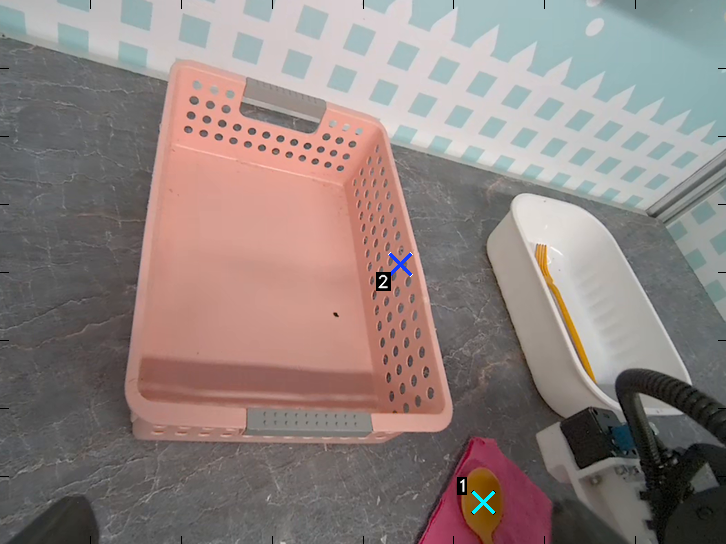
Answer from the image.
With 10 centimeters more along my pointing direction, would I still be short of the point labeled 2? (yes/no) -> yes
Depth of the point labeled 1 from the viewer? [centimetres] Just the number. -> 37.0
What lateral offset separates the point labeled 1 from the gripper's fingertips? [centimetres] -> right 13.5
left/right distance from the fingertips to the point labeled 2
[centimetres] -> right 7.5
